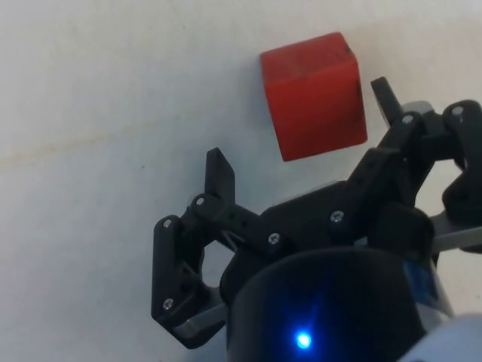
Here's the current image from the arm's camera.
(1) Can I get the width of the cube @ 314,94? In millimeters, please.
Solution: 48 millimeters
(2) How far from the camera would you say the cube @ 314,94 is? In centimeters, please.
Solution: 23.9 centimeters
